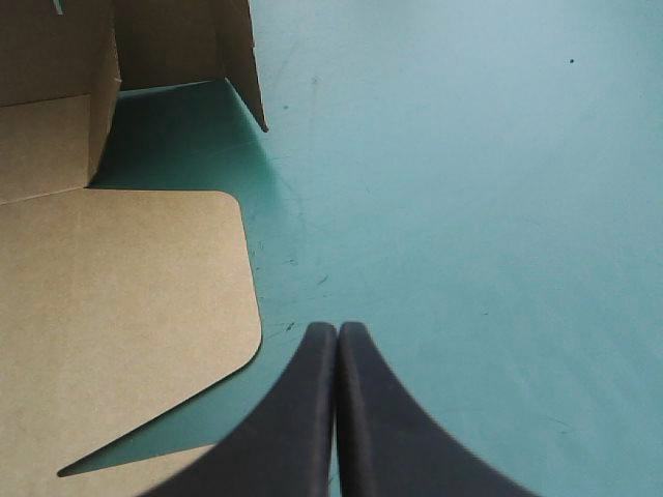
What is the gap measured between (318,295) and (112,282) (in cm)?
11.8

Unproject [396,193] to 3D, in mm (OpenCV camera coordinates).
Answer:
(43, -20, 331)

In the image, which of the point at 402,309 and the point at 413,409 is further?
the point at 402,309

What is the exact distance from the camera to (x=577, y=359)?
258 millimetres

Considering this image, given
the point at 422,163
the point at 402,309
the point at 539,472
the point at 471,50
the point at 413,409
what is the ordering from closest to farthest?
1. the point at 413,409
2. the point at 539,472
3. the point at 402,309
4. the point at 422,163
5. the point at 471,50

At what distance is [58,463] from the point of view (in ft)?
0.761

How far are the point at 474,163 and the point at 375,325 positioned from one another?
0.141 meters

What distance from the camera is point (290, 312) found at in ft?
0.914

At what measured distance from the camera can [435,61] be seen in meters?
0.419

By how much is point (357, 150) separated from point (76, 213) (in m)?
0.187

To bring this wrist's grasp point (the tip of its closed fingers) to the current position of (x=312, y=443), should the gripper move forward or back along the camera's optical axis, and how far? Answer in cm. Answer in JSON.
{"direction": "back", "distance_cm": 5.1}

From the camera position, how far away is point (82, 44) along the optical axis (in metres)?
0.339

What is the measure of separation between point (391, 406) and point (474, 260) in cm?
22.7

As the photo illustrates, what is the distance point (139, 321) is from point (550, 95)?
1.068ft

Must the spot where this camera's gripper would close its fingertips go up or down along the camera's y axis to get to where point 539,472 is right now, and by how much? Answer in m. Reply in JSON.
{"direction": "down", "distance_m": 0.077}

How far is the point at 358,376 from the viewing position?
0.303 ft

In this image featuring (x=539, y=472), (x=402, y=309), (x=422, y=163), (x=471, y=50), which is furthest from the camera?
(x=471, y=50)

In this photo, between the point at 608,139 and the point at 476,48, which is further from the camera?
the point at 476,48

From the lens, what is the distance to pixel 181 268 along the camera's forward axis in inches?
11.73

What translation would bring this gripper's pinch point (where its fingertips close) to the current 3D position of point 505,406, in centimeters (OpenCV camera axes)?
(8.1, 5.4, 12.2)

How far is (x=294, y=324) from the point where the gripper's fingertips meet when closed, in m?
0.155

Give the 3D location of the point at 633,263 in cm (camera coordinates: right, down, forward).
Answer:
(17.1, 2.2, 29.2)

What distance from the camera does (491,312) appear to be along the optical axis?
27.6cm

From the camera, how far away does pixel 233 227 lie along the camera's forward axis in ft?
1.036

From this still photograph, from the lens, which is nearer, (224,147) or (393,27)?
(224,147)

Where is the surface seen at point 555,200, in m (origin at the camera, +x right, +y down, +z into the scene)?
(0.142, -0.015, 0.323)

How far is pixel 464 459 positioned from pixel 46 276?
29.0 cm
